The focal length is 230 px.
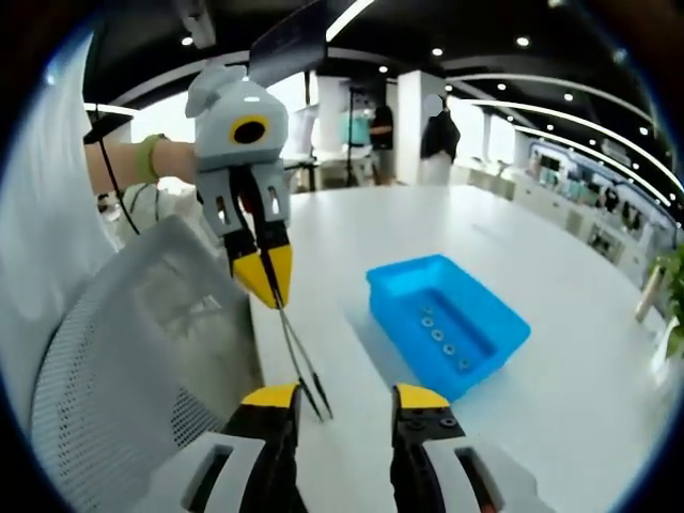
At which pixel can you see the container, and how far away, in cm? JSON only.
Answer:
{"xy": [502, 320], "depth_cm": 20.2}

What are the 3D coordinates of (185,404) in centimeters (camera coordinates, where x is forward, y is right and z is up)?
(14.4, -14.6, -12.0)

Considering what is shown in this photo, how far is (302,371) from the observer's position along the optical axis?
21.1 cm

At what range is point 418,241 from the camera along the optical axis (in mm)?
455

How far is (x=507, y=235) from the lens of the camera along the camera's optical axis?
502mm

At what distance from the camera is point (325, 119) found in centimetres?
345.7

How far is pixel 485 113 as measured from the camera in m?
3.552

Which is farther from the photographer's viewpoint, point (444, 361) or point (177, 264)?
point (177, 264)

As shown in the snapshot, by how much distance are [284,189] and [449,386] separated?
21.4 cm

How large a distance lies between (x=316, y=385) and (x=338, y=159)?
2.186 metres

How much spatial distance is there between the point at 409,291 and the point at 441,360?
14.9 centimetres

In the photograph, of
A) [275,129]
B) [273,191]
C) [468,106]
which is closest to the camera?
[275,129]

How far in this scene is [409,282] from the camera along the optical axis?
0.293 metres

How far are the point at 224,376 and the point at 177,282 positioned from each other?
0.382 ft

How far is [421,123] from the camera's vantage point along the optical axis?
9.988 feet

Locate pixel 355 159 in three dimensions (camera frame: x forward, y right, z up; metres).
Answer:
(2.105, 0.110, 1.168)

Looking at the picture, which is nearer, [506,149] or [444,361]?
[444,361]

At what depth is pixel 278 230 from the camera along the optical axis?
0.178m

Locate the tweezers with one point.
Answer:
[292,352]
